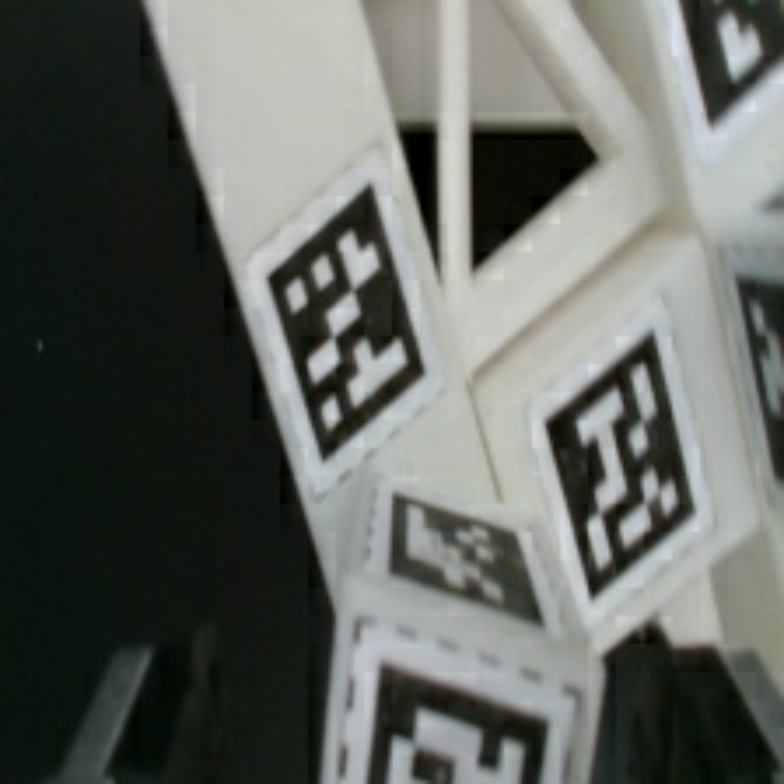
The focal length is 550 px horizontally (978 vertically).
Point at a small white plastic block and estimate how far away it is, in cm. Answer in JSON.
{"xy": [418, 691], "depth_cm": 6.6}
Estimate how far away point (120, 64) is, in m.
0.18
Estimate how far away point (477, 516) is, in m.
0.09
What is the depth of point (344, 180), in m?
0.09
